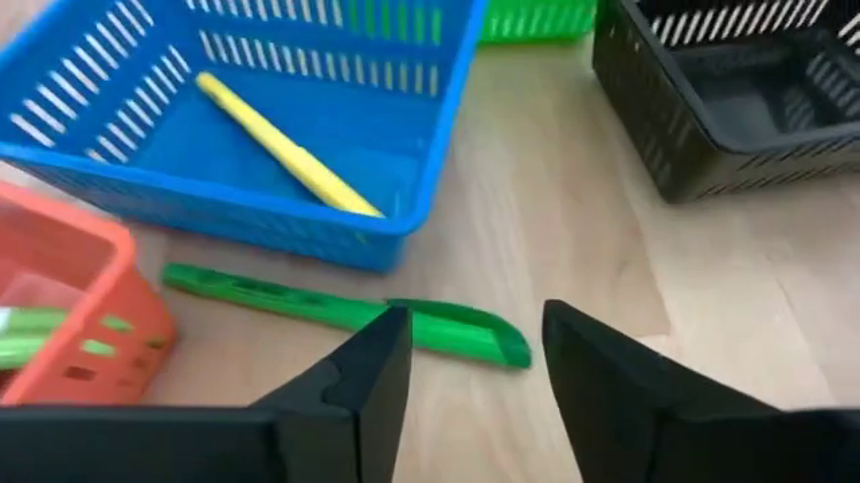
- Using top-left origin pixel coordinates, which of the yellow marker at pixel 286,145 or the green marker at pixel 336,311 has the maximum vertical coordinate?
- the green marker
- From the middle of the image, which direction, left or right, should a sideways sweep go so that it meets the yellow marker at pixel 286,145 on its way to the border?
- left
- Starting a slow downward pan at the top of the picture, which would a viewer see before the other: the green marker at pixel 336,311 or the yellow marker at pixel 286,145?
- the yellow marker
